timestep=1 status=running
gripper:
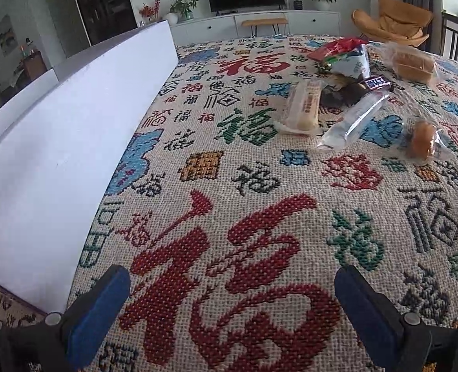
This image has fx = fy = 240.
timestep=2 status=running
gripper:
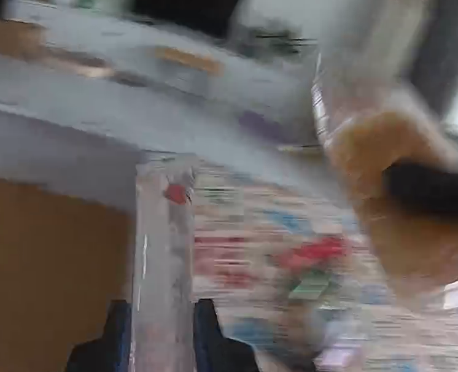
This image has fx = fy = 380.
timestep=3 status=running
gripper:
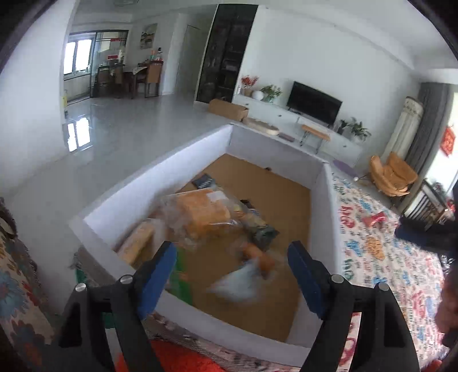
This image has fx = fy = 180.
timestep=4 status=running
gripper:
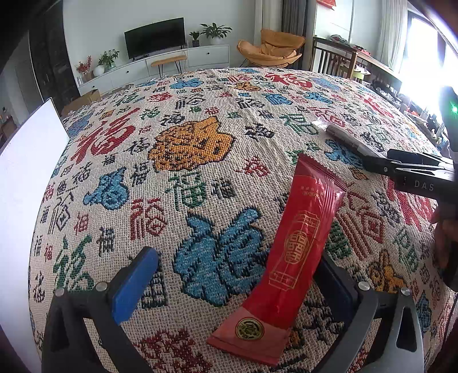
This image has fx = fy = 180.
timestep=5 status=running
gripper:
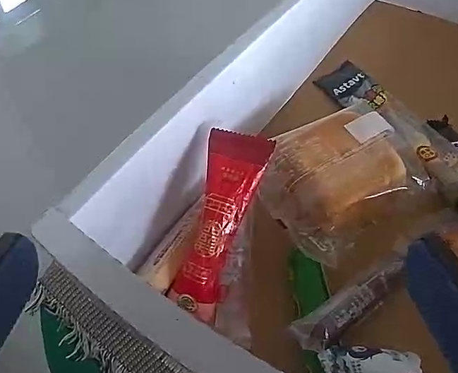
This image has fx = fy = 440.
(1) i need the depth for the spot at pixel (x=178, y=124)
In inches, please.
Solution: About 10.4 inches
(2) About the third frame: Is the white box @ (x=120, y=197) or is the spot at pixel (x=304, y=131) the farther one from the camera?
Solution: The spot at pixel (x=304, y=131)
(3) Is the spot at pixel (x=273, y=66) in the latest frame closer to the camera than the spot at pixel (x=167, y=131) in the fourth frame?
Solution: No
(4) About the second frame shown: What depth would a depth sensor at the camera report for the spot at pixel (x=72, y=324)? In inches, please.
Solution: About 12.5 inches
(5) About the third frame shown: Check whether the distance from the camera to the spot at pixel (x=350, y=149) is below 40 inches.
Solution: No
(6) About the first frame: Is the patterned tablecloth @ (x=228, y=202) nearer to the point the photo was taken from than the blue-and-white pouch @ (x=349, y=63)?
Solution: Yes
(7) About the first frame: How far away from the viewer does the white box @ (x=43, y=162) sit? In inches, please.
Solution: About 4.8 inches
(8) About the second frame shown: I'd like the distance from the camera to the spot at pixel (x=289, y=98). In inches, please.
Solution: About 114.0 inches
